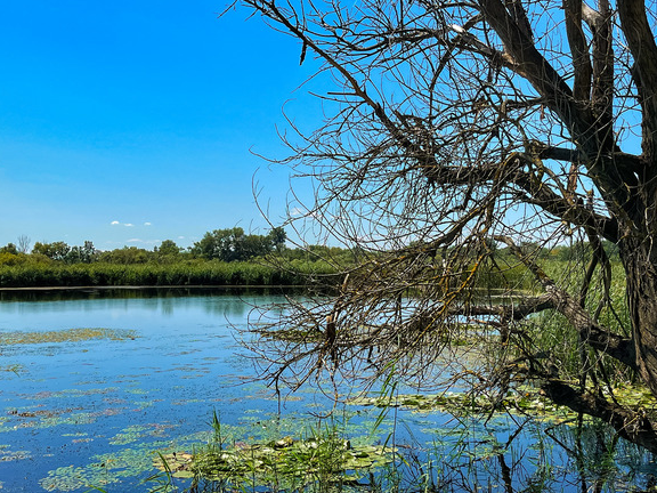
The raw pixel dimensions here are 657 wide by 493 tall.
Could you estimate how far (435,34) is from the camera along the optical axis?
3614 millimetres

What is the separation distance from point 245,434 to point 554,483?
3.03 m

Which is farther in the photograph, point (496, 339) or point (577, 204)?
point (496, 339)

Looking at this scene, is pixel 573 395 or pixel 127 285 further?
pixel 127 285

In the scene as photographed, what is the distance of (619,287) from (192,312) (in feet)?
55.3

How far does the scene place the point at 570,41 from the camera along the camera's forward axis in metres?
3.80

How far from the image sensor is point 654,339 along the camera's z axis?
3.85 meters

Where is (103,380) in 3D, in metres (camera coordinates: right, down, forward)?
(-3.36, 2.02, 9.90)

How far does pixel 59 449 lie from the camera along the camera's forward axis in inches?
250

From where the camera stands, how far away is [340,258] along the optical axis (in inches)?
158

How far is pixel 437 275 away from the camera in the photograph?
334 centimetres

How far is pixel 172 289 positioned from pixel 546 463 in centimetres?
3423

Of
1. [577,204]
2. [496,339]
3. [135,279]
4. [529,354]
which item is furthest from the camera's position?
[135,279]

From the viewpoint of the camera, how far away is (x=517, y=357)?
4.53 m

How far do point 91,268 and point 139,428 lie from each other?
112 ft

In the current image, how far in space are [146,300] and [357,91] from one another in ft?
86.8

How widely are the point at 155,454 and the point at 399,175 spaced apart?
3.68 meters

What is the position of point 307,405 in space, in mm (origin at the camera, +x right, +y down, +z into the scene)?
(-247, 1974, 7971)

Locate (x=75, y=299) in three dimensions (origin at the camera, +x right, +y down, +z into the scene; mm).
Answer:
(-11301, 2387, 29716)

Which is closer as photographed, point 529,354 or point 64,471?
point 529,354

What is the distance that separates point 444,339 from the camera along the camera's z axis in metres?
3.44

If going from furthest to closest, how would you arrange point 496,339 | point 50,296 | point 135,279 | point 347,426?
point 135,279 > point 50,296 > point 347,426 > point 496,339

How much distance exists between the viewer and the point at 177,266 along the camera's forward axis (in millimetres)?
38471
